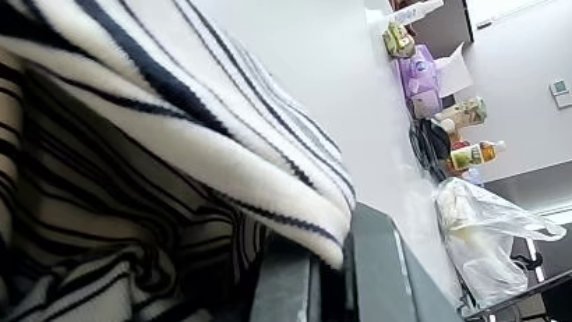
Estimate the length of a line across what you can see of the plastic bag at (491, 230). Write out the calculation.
Physical span ≈ 17.7 cm
Opposite edges: (465, 282), (506, 201)
Apparent span = √((506 - 465)² + (282 - 201)²) = 91 px
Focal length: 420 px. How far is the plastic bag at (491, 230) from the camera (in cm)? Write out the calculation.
Depth = focal length · physical span / apparent span = 420 · 17.7 / 91 = 81.7 cm
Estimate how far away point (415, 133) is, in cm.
87.4
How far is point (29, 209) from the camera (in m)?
0.08
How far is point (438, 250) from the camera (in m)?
0.78
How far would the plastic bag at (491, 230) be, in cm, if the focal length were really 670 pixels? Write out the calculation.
Depth = focal length · physical span / apparent span = 670 · 17.7 / 91 = 130.3 cm
